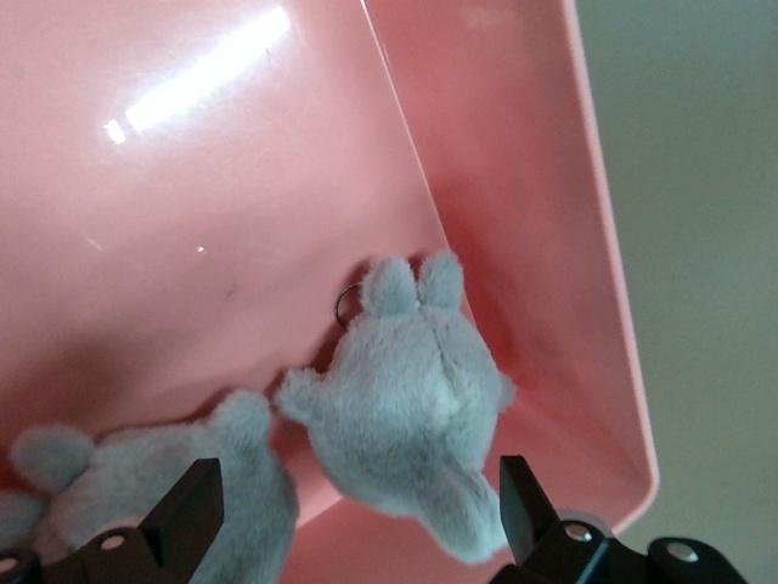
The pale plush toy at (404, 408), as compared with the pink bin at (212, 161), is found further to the right in the image.
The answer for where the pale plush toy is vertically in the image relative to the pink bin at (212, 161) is down.
